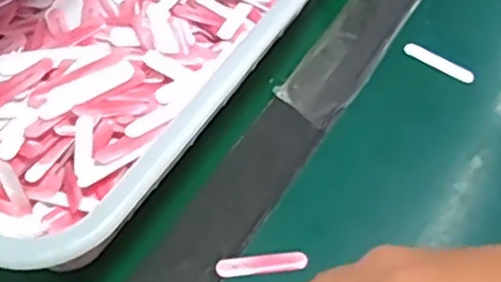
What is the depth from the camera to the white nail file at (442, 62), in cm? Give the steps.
Edges: (403, 46), (474, 81)
Real size across the line of sight ≈ 5.6 cm
Size in the image = √((474 - 403)² + (81 - 46)²) = 79 px
Focal length ≈ 660 px
Distance = focal length · real size / size in the image = 660 · 5.6 / 79 = 46.8 cm
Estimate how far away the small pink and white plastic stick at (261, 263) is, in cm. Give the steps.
Edges: (215, 269), (308, 260)
Real size across the line of sight ≈ 5.3 cm
Size in the image = √((308 - 215)² + (269 - 260)²) = 93 px
Distance = focal length · real size / size in the image = 660 · 5.3 / 93 = 37.6 cm
